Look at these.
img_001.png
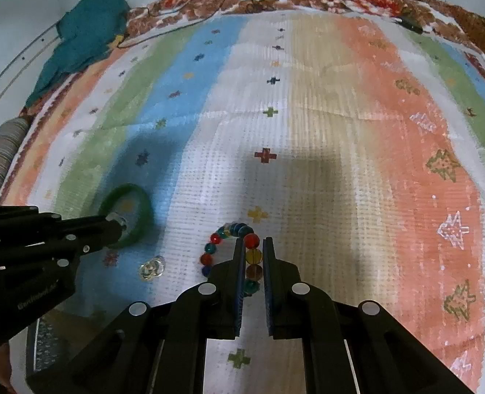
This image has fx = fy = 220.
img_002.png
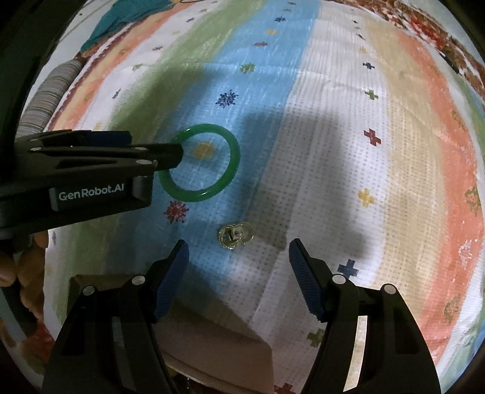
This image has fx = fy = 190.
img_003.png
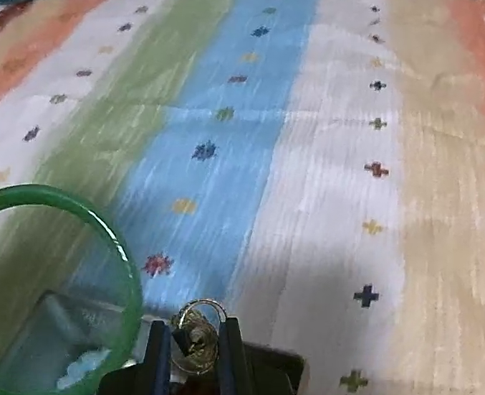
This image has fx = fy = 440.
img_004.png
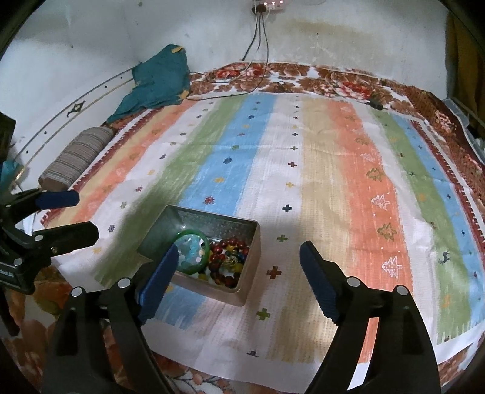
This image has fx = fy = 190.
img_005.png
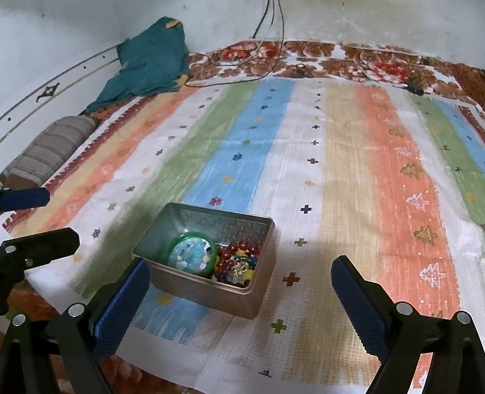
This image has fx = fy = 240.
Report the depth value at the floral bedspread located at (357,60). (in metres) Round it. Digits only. 0.74
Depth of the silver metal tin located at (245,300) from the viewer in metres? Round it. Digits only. 0.20
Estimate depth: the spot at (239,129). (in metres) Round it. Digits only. 0.53
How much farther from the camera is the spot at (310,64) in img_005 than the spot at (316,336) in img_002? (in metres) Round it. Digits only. 0.69
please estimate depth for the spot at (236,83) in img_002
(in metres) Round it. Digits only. 0.17
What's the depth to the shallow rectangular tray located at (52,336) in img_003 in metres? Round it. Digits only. 0.21
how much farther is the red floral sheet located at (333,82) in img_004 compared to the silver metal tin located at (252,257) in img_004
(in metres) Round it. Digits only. 0.47
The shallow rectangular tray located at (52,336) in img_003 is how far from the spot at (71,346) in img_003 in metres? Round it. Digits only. 0.02
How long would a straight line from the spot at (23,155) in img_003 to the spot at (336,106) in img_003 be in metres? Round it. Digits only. 0.30
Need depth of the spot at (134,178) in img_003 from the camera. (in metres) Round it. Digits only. 0.36
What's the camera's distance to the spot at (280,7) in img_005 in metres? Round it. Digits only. 0.80
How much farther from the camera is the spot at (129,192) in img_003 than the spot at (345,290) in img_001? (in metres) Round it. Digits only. 0.21
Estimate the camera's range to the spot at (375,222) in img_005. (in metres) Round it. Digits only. 0.30
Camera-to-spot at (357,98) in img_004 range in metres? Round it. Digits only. 0.61
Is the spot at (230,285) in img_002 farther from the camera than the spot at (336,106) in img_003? Nope
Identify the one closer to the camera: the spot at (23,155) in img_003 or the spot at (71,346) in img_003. spot at (71,346) in img_003
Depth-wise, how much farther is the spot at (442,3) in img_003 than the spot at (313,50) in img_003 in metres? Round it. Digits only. 0.09
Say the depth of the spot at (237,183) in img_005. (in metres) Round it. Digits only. 0.40
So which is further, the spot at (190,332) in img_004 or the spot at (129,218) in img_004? spot at (129,218) in img_004
